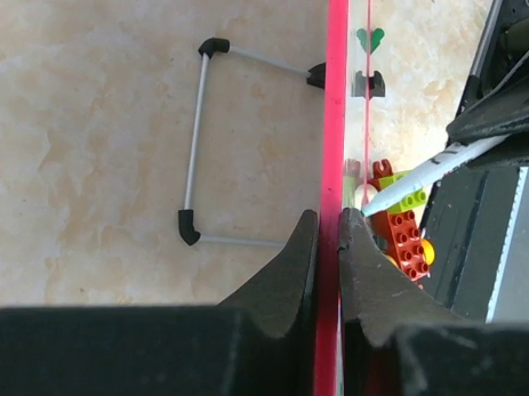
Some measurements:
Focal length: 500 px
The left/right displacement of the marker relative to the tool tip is 0.055 metres right.
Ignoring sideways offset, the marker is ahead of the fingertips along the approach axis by 0.059 metres.
